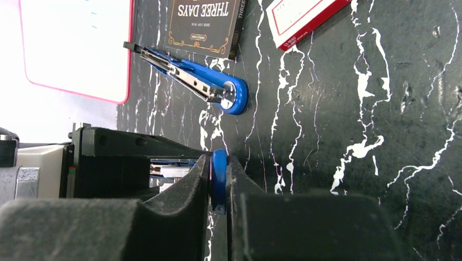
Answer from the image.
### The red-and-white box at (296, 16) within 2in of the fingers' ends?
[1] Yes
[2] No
2

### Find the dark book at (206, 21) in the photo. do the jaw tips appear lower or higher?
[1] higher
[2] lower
2

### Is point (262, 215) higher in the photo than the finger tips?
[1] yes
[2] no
2

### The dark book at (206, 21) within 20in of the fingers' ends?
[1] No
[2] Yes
2

